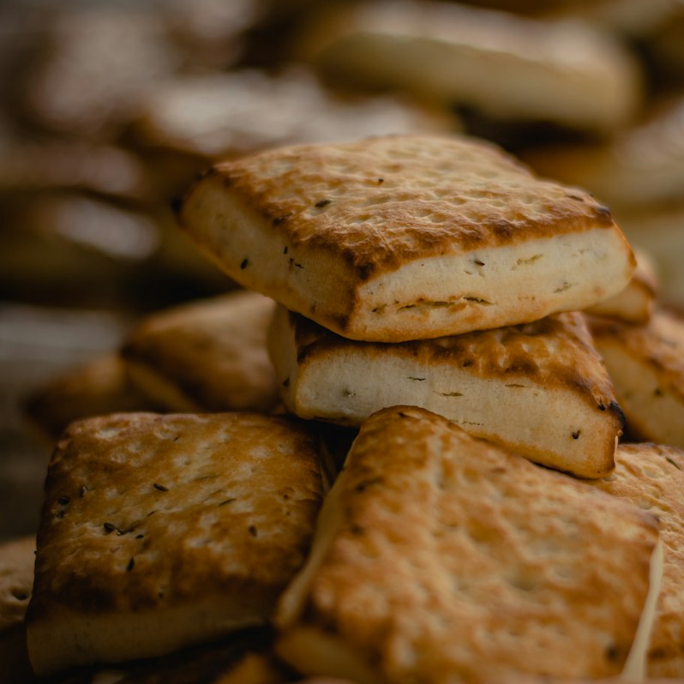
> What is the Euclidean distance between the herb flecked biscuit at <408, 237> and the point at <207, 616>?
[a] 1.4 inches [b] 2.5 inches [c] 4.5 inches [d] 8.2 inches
[b] 2.5 inches
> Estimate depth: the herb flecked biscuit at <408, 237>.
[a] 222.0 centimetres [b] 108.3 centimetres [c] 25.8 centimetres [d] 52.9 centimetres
[c] 25.8 centimetres
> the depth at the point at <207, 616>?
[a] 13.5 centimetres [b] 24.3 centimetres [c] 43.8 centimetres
[b] 24.3 centimetres
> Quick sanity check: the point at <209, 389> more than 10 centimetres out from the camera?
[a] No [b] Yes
[b] Yes
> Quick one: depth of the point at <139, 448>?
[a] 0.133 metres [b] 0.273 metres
[b] 0.273 metres
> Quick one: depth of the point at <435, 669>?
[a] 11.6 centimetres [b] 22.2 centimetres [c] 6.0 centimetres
[b] 22.2 centimetres
